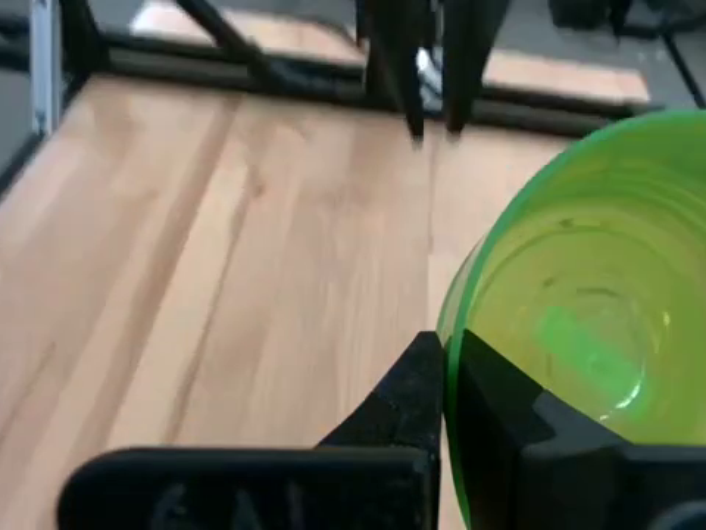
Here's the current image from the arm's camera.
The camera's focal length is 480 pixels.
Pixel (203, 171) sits 52.3 centimeters from the camera.
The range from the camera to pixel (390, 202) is 51.2 centimeters.
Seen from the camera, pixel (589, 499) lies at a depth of 4.0 centimeters.
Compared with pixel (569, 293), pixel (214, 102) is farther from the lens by 44.9 centimeters.
